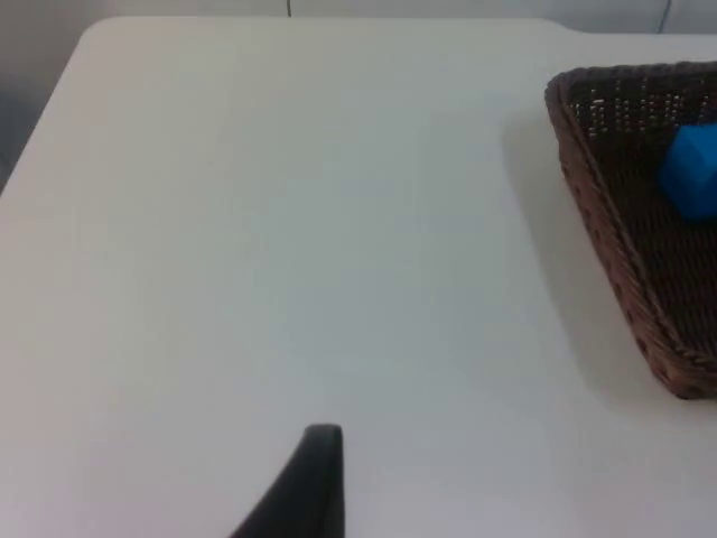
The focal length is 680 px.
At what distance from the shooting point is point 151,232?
538 millimetres

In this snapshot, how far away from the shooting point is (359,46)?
70.3 cm

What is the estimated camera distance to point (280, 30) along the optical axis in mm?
721

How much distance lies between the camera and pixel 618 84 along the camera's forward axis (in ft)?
1.824

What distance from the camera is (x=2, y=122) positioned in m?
0.816

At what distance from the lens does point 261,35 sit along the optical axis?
71.5cm

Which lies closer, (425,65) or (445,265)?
(445,265)

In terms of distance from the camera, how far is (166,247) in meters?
0.528

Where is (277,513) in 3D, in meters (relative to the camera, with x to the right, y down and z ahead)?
(-0.014, 0.039, 0.115)

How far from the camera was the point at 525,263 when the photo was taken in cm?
51.7

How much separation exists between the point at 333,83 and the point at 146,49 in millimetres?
198

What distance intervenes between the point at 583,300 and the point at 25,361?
1.269ft

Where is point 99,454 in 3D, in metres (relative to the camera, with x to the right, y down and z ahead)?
(-0.160, 0.105, 0.422)

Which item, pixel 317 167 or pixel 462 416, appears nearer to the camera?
pixel 462 416

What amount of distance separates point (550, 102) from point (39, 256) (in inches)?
15.97

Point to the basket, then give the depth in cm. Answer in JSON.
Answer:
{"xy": [605, 224], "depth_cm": 45.2}

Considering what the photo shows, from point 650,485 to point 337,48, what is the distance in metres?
0.500
